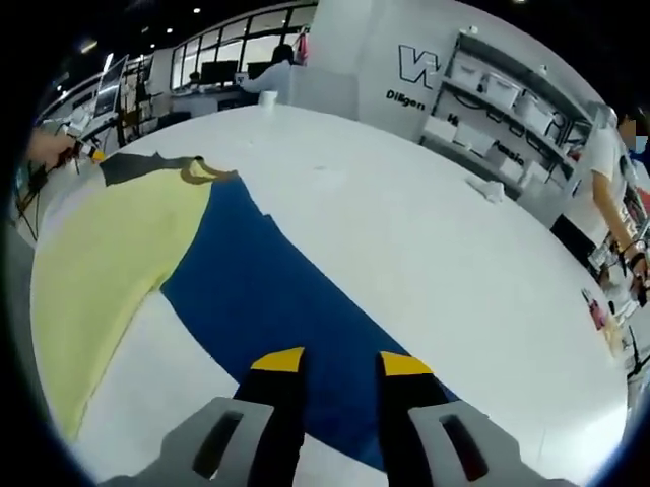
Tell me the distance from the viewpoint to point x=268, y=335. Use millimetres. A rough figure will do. The estimated depth of point x=268, y=335 from the camera is 154 mm.
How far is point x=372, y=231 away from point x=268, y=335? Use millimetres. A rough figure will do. Taking depth into account, point x=372, y=231 and point x=268, y=335 are 180 mm apart.
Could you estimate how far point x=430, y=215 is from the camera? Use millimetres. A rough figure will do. From the lens, point x=430, y=215 is about 340 mm away.
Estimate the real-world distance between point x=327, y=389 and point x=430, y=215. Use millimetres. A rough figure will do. A string stretched from point x=327, y=389 to point x=430, y=215 would measure 312 mm.
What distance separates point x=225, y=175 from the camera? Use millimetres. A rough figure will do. From the lens, point x=225, y=175 is about 295 mm away.
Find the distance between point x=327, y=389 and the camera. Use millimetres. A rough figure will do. Point x=327, y=389 sits 134 mm from the camera.
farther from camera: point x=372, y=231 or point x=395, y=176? As for point x=372, y=231 and point x=395, y=176, the farther away is point x=395, y=176.
